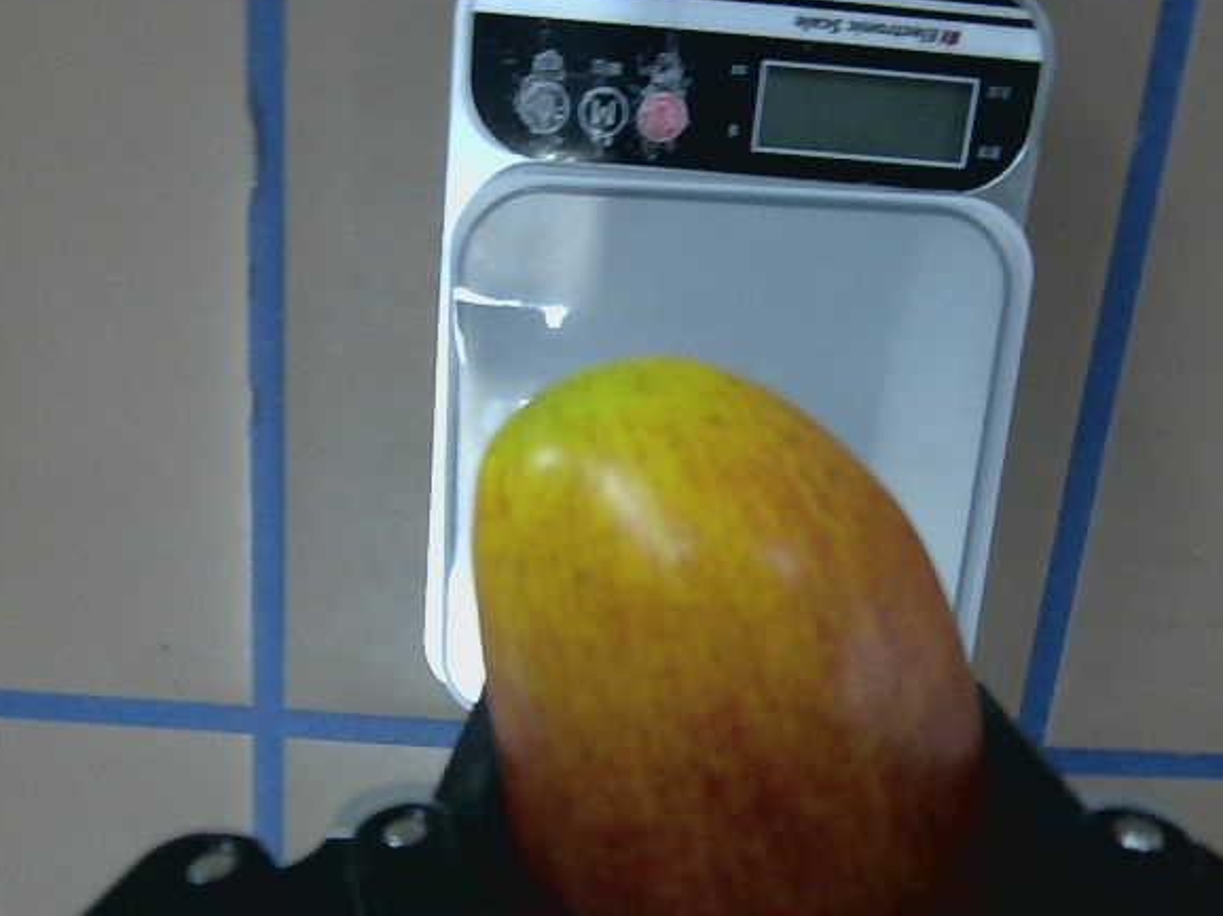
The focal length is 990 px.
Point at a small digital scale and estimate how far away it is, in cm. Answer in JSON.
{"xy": [750, 163], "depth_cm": 24.3}
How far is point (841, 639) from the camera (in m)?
0.114
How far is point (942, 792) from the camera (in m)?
0.119
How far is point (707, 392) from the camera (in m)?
0.129
